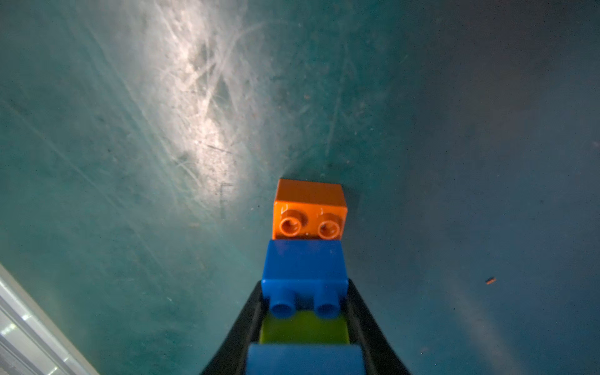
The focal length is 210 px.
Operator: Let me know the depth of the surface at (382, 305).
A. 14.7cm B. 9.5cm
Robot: A. 14.7cm
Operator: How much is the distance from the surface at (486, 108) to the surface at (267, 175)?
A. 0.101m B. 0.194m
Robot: A. 0.101m
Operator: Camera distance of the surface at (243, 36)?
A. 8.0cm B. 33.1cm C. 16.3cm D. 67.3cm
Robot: A. 8.0cm
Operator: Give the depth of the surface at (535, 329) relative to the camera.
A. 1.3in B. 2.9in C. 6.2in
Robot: C. 6.2in
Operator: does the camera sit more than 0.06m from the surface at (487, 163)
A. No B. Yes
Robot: B. Yes
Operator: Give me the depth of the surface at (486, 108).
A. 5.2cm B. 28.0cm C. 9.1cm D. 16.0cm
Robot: C. 9.1cm
